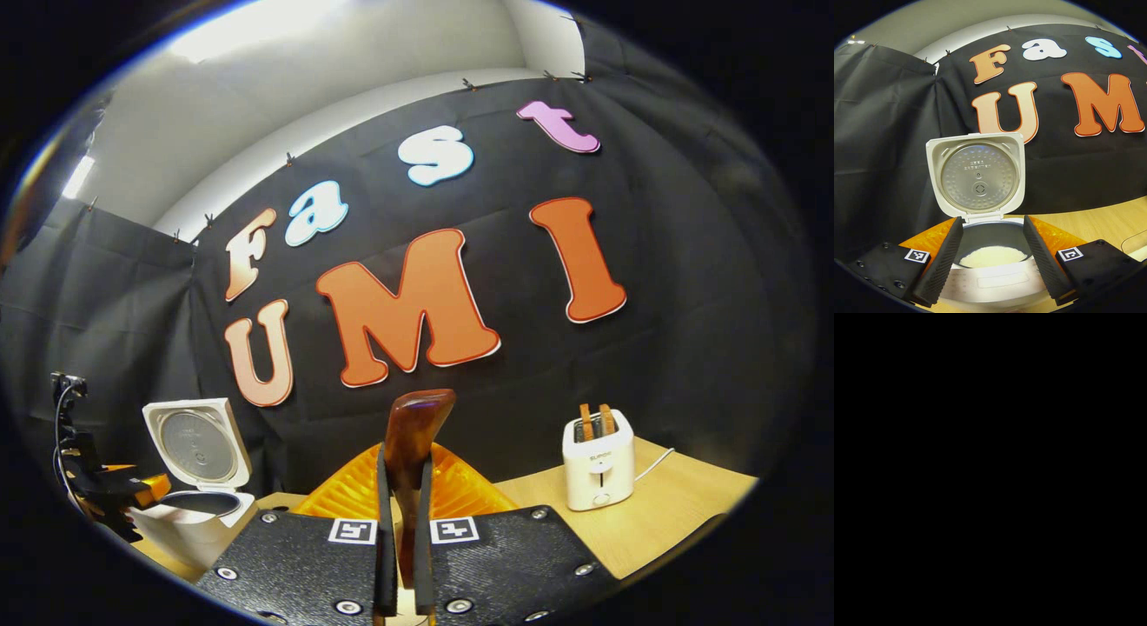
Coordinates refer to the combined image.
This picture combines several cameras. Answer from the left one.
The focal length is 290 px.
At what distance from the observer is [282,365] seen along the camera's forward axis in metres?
0.756

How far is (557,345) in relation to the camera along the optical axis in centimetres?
58.0

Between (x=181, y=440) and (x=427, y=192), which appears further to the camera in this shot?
(x=427, y=192)

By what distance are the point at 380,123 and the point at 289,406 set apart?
120.6cm

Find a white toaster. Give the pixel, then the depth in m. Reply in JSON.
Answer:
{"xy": [598, 461], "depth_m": 0.327}

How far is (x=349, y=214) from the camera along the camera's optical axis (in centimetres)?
80.2

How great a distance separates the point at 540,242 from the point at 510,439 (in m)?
0.543

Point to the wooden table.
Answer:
(669, 512)

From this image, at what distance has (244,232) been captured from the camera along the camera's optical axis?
95.0 cm

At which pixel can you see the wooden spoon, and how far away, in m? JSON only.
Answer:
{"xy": [418, 421], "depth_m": 0.105}

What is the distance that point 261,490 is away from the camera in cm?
73.2

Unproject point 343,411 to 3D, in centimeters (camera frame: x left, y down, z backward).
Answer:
(19.6, 30.3, -69.0)

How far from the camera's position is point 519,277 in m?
0.626

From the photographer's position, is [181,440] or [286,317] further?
[286,317]

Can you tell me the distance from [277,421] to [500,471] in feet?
2.236

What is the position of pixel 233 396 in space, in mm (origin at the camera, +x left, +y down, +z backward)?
(689, 355, -845)

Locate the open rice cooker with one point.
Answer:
[195,512]

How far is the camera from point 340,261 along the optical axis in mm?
776

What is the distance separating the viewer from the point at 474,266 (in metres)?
0.662

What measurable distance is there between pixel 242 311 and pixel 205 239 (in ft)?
2.073
